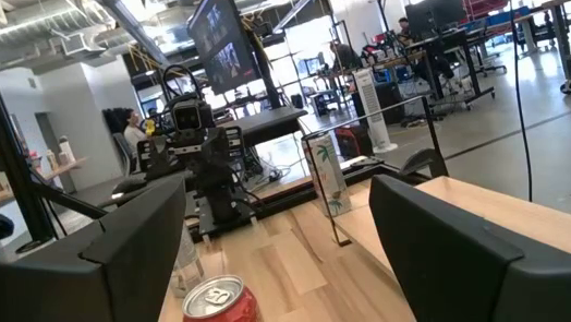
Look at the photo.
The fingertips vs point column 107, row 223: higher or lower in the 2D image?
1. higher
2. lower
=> 1
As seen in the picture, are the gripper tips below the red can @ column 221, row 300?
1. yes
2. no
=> 2
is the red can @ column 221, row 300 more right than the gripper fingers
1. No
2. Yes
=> 1
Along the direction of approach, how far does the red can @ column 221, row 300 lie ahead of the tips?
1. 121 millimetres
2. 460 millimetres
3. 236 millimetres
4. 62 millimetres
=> 1
